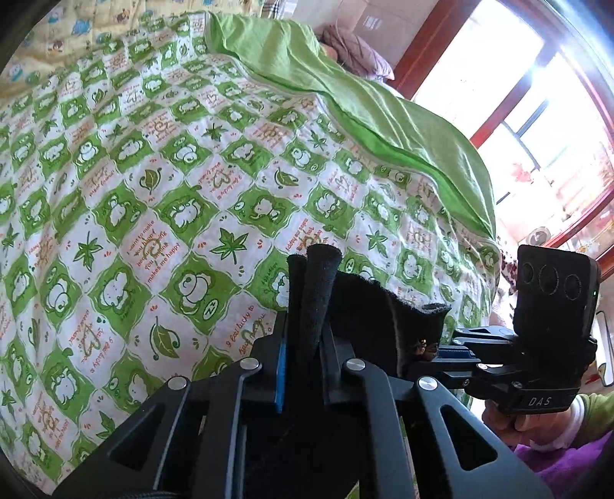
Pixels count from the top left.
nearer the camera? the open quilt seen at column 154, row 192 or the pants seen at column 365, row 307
That's the pants.
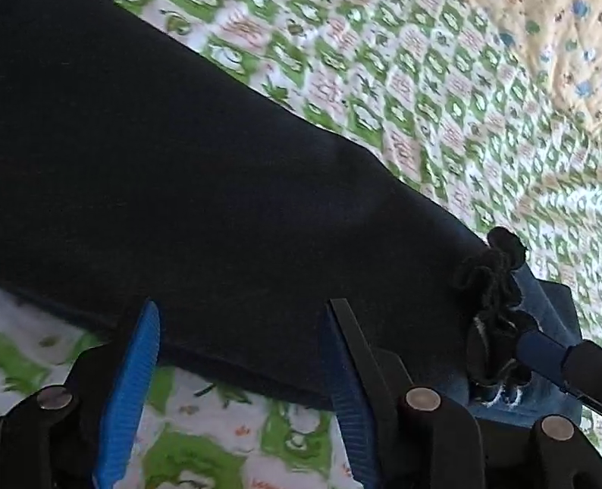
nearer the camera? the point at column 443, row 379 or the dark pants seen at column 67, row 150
That's the dark pants seen at column 67, row 150.
